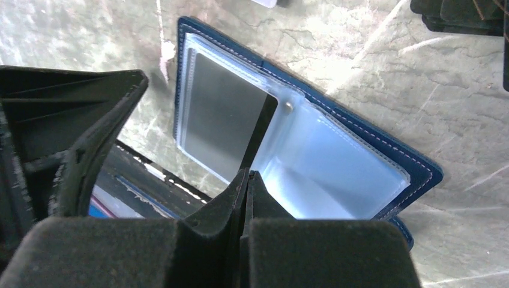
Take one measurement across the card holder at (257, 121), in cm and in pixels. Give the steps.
Physical size ≈ 15.6 cm
Edges: (177, 80), (397, 212)
Apparent size = √((397 − 177)² + (212 − 80)²) = 257 px
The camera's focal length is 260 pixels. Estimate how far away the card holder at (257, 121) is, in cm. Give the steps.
Depth = focal length × physical size ÷ apparent size = 260 × 15.6 ÷ 257 = 15.8 cm
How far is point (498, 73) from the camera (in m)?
0.09
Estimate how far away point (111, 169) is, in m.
0.34
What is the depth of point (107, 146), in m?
0.16
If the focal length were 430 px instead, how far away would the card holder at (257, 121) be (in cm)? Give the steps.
Depth = focal length × physical size ÷ apparent size = 430 × 15.6 ÷ 257 = 26.1 cm
